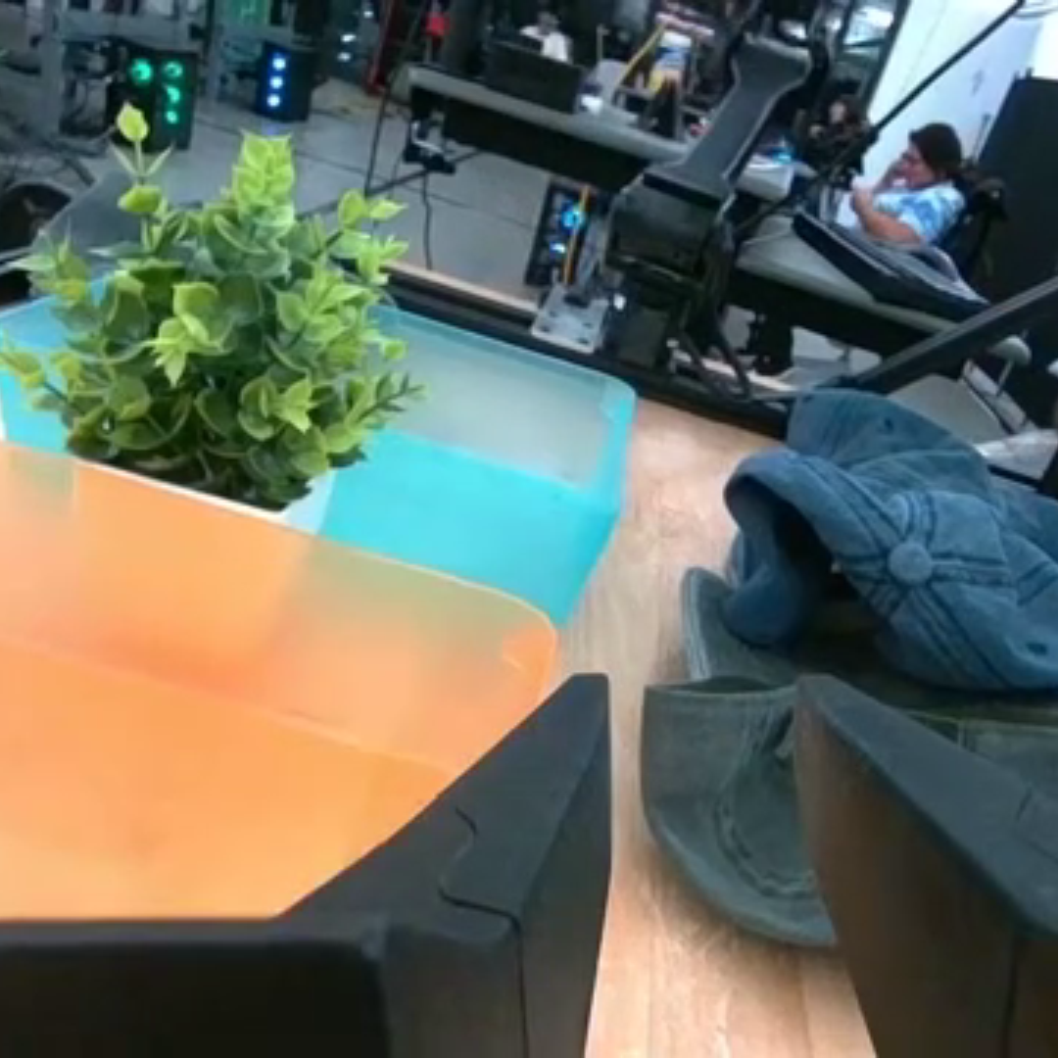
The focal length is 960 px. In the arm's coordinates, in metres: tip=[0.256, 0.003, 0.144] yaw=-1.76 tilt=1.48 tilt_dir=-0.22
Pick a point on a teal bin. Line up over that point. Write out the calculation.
Teal bin: at (483, 495)
Spot straight below the gripper: below the image
Error right in the image ≈ -0.032 m
Error up in the image ≈ 0.233 m
Image right, in the arm's axes = (cos(yaw), sin(yaw)) = (cos(-1.76), sin(-1.76)) = (-0.188, -0.982)
Image up, in the arm's axes = (-sin(yaw), cos(yaw)) = (0.982, -0.188)
Move = error right · image right + error up · image up = -0.032 · (-0.188, -0.982) + 0.233 · (0.982, -0.188) = (0.235, -0.012) m
Target = tip + move = (0.256, 0.003) + (0.235, -0.012) = (0.491, -0.009) m
Length of the move = √(0.235² + (-0.012)²) = 0.235 m
Lined up before the move (within 0.02 m)? 0.235 ≥ 0.02, so no
